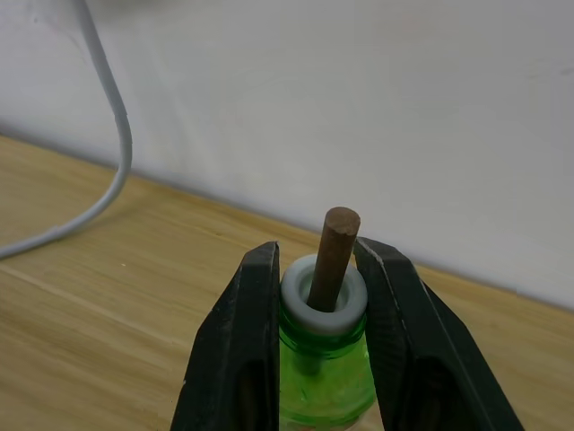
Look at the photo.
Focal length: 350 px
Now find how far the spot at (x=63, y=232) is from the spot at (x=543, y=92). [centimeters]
approx. 28.4 cm
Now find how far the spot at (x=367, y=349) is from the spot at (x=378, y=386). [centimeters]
approx. 1.0 cm
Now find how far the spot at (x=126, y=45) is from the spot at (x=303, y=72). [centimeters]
approx. 11.4 cm
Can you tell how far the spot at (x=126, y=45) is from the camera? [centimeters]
approx. 21.0 cm
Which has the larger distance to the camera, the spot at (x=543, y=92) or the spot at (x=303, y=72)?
the spot at (x=303, y=72)
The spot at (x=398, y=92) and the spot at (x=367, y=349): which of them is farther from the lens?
the spot at (x=398, y=92)
